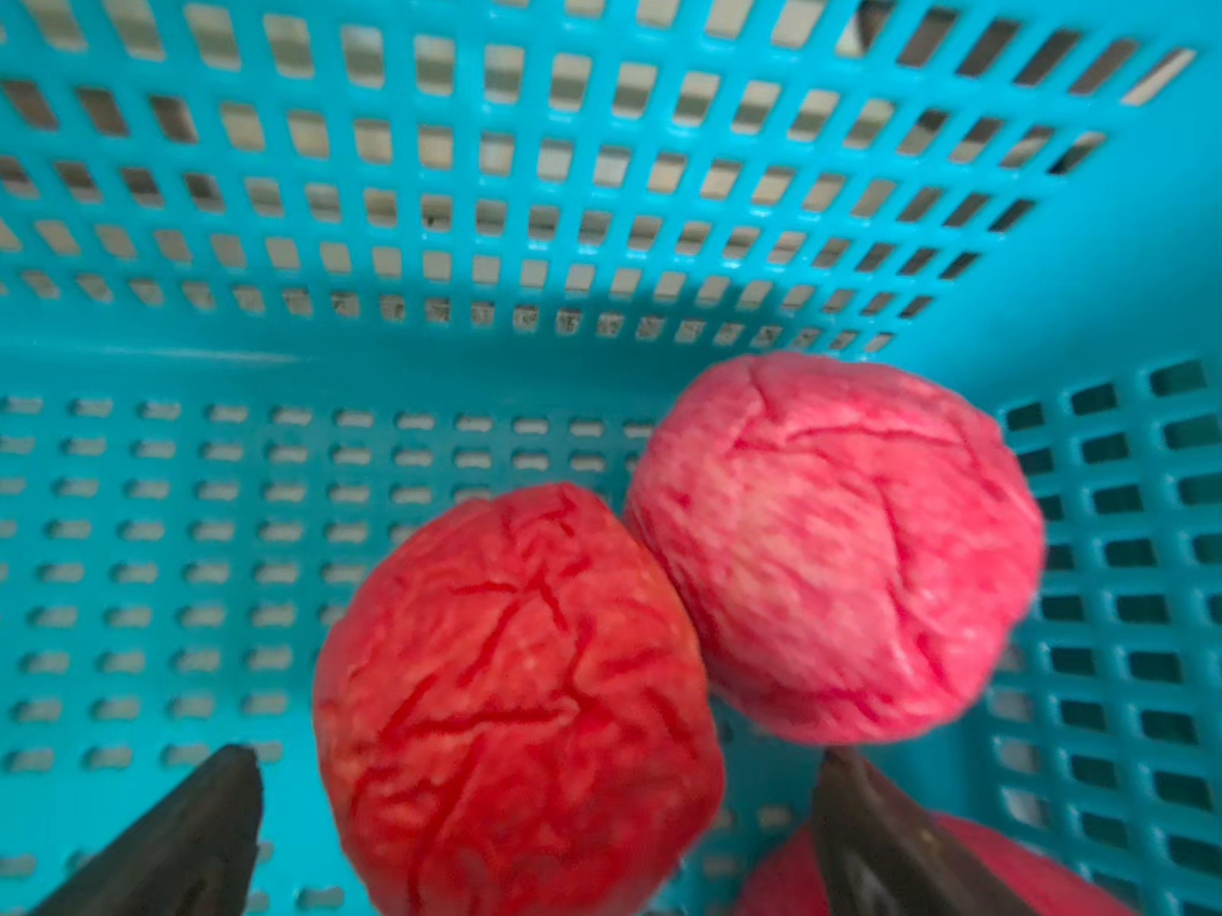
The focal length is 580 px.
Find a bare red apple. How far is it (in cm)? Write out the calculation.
Pixel: (519, 720)
Edges: (323, 786), (704, 673)
Size in the image = √((704 − 323)² + (786 − 673)²) = 397 px
Real size ≈ 5.7 cm
Depth = focal length × real size ÷ size in the image = 580 × 5.7 ÷ 397 = 8.3 cm
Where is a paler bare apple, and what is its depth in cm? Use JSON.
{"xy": [830, 551], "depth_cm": 9.0}
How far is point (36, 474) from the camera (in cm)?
13.2
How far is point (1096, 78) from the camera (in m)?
0.09
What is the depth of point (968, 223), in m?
0.12
